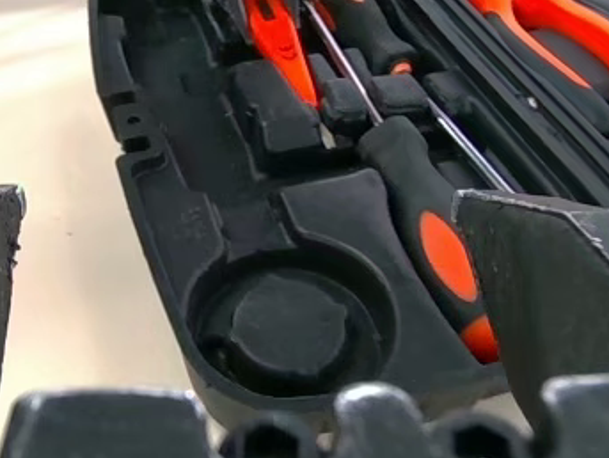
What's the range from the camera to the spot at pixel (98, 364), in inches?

around 8.1 inches

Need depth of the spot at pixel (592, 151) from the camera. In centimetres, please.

around 24.4 centimetres

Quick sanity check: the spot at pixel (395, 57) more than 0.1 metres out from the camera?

yes

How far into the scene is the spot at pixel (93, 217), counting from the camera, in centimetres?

around 24.5 centimetres

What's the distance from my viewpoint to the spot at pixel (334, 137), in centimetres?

around 25.8 centimetres

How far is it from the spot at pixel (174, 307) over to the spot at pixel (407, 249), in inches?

around 2.9 inches

